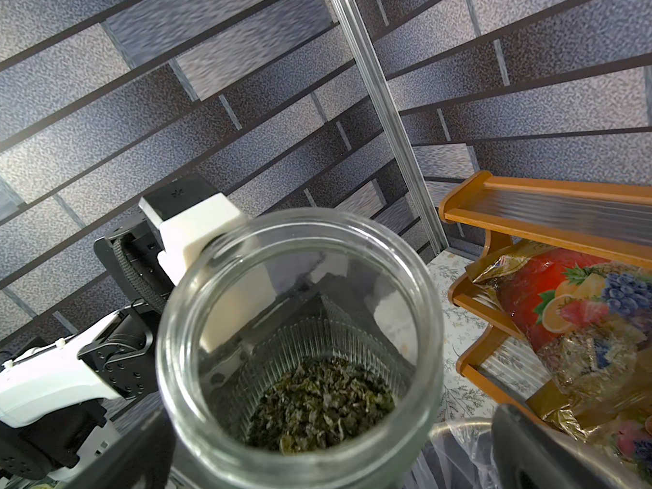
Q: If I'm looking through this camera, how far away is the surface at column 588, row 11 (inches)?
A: 15.6 in.
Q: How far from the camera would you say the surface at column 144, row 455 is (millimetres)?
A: 85 mm.
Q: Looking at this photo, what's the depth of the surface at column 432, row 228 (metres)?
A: 0.956 m.
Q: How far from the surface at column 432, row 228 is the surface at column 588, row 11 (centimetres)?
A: 60.5 cm.
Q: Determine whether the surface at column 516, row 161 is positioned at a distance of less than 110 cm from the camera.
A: Yes.
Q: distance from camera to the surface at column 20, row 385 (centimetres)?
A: 33.5 cm.
